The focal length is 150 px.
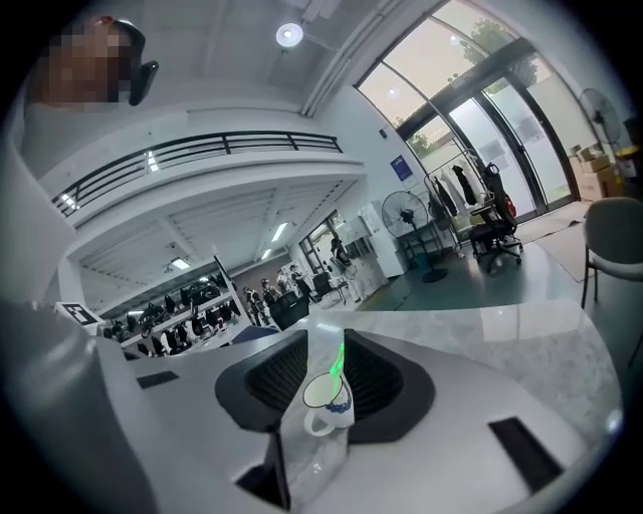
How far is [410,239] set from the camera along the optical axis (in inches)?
115.68

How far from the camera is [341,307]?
11.101 feet

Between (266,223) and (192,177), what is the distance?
231.5 centimetres

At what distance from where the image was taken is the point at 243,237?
393.0cm

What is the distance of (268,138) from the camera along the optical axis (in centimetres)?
237.2

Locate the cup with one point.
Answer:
(324, 403)

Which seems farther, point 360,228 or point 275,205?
point 360,228

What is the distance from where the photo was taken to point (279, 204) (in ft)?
9.925

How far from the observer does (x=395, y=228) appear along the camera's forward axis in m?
2.470

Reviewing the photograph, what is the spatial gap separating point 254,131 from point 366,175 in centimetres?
252.0

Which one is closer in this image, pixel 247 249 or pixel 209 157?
pixel 209 157

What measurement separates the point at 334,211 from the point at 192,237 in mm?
3702

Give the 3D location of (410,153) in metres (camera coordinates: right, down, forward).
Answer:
(1.693, -1.979, 2.370)

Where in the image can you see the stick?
(339, 358)

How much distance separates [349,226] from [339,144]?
216.8 centimetres

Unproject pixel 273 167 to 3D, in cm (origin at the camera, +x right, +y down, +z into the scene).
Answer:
(-72.2, -131.5, 202.0)

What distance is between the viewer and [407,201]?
2.206 meters

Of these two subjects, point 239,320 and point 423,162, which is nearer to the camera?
point 239,320

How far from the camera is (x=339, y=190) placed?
3.852 m
